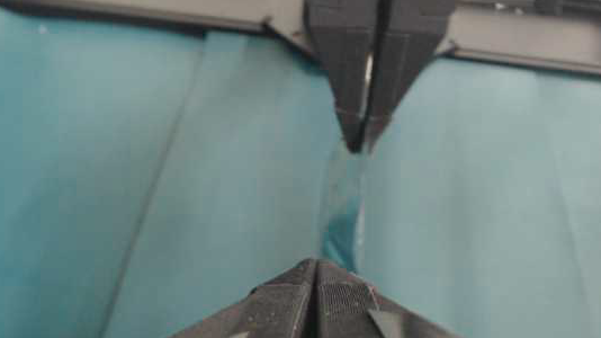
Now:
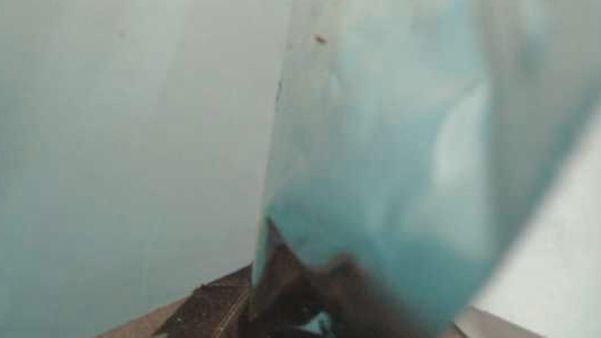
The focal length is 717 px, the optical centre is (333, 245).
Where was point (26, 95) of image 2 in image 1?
[214, 281]
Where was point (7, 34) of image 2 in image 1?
[203, 256]
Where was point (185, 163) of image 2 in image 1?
hidden
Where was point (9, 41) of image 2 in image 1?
[205, 259]
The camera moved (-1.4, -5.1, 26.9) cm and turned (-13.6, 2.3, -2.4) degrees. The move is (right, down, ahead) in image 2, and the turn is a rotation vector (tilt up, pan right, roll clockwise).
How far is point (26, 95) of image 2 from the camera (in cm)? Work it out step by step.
Same point in image 1: (214, 281)
Lens distortion: small
Corrected for the turn = (214, 281) rotated by (13.6, -2.3, 2.4) degrees = (184, 103)
Shift in x = 184 - 26 = 158 px
Pixels from centre = 184 - 333 = -149 px
Depth = (focal length * move right - pixels from centre * move ahead) / shift = (717 * (-1.4) - (-149) * 26.9) / 158 = (-1003.8 - (-4008.1)) / 158 = 3004.3 / 158 = 19.0 cm
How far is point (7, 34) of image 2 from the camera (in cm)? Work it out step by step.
Same point in image 1: (203, 256)
Lens distortion: small
Corrected for the turn = (203, 256) rotated by (13.6, -2.3, 2.4) degrees = (172, 76)
Shift in x = 172 - 7 = 165 px
Pixels from centre = 172 - 333 = -161 px
Depth = (focal length * move right - pixels from centre * move ahead) / shift = (717 * (-1.4) - (-161) * 26.9) / 165 = (-1003.8 - (-4330.9)) / 165 = 3327.1 / 165 = 20.2 cm
